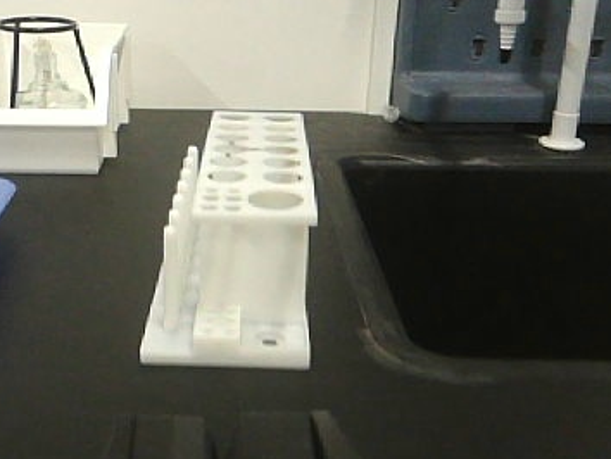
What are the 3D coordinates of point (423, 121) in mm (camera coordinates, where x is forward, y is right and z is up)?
(982, 131, 121)

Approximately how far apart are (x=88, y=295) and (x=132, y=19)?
54.9 centimetres

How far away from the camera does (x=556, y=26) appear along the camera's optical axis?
1.042 m

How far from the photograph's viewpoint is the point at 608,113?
996 millimetres

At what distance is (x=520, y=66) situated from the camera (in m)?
1.053

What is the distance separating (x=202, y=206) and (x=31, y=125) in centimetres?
36.1

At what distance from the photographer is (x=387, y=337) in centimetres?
53.8

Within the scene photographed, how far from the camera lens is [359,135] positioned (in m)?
0.976

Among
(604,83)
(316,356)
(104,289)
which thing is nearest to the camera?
(316,356)

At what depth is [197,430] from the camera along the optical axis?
0.112 m

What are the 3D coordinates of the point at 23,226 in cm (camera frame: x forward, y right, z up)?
(67.8, -23.0, 0.2)

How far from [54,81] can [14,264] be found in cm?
31.7

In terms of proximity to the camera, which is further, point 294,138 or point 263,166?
point 294,138

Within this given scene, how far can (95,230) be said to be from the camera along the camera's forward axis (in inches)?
26.81

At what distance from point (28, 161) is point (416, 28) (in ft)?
1.596

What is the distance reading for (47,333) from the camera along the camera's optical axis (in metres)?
0.519

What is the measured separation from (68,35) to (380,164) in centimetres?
34.5

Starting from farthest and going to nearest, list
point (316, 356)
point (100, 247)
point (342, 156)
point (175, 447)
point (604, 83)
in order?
point (604, 83) > point (342, 156) > point (100, 247) > point (316, 356) > point (175, 447)

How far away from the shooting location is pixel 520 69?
1.055 metres

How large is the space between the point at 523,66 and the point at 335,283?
21.91 inches

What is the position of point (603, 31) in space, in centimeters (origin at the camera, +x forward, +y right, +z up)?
(105.2, 34.4, 23.1)

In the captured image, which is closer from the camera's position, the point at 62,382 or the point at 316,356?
the point at 62,382

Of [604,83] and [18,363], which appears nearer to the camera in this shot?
[18,363]
